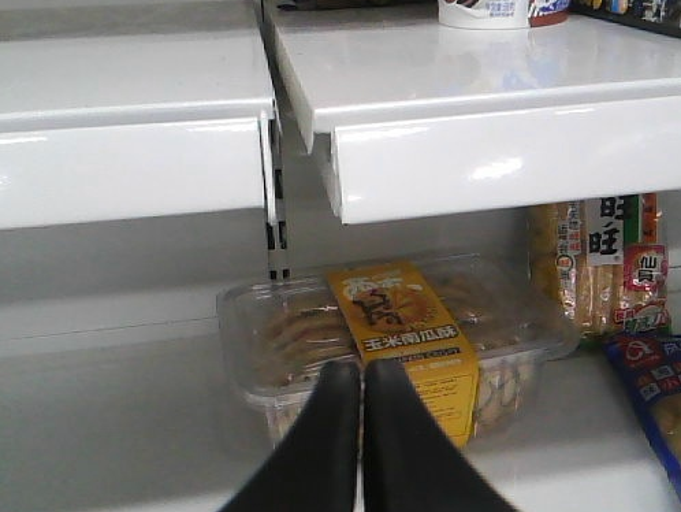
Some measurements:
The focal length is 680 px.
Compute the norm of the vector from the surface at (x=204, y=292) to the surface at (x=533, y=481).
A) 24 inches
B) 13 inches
B) 13 inches
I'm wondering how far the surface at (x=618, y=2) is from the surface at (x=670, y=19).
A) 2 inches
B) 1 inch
A) 2 inches
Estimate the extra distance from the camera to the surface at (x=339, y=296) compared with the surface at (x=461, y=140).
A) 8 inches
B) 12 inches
B) 12 inches
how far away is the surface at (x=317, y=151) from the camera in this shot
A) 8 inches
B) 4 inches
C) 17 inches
A) 8 inches
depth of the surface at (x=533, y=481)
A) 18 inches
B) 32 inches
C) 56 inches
A) 18 inches
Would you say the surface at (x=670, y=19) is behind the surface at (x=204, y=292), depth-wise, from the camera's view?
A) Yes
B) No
B) No
